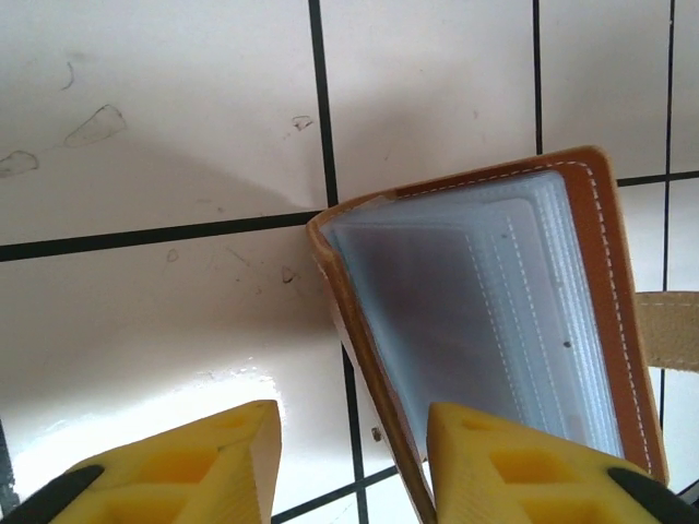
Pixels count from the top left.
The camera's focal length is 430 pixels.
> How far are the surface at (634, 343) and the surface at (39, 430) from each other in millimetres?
Just about 153 millimeters.
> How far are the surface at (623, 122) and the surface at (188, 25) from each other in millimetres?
Just about 200 millimeters.
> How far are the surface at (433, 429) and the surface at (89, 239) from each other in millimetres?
Just about 97 millimeters.
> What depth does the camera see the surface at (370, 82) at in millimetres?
It's about 145 millimeters away.
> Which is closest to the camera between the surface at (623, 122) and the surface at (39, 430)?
The surface at (39, 430) is the nearer one.
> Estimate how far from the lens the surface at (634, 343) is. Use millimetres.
Maybe 105 millimeters.
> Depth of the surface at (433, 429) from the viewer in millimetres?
Approximately 86 millimeters.
